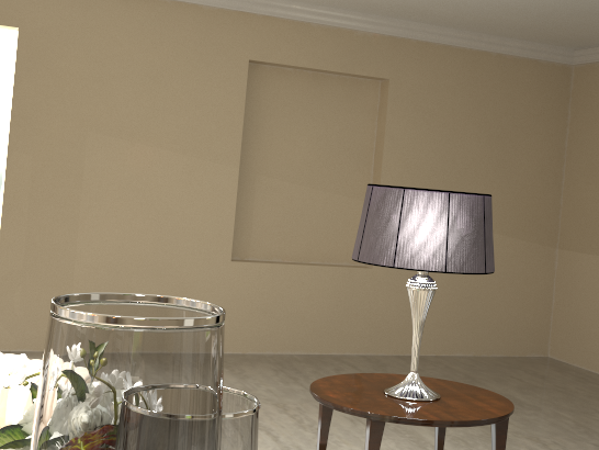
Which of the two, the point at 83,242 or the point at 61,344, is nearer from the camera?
the point at 61,344

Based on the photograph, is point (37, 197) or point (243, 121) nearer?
point (37, 197)

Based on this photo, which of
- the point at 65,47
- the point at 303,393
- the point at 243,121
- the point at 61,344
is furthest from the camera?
the point at 243,121

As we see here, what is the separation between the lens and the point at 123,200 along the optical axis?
6198 millimetres

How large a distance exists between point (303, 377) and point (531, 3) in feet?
8.66

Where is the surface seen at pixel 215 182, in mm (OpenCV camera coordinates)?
(-545, -278, 6393)

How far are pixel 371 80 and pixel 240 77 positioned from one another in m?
1.02

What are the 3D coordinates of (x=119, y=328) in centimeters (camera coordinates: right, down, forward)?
(-22, 13, 123)

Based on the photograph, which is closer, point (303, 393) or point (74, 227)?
point (303, 393)

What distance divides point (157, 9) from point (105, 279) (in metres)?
1.73

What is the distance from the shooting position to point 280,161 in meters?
6.69

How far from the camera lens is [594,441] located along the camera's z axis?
191 inches

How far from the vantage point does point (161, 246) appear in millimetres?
6305

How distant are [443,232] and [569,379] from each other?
3.93 metres

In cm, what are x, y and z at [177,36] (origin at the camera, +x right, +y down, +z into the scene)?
(-78, -121, 623)

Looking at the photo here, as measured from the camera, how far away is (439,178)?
6958mm

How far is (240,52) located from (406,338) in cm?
233

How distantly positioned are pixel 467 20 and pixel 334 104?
3.60 ft

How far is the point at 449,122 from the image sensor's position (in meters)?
6.95

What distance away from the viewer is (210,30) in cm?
630

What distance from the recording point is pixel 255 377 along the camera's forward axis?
582 centimetres

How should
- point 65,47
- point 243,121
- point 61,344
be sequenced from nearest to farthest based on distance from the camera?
point 61,344
point 65,47
point 243,121

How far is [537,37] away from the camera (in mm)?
6909
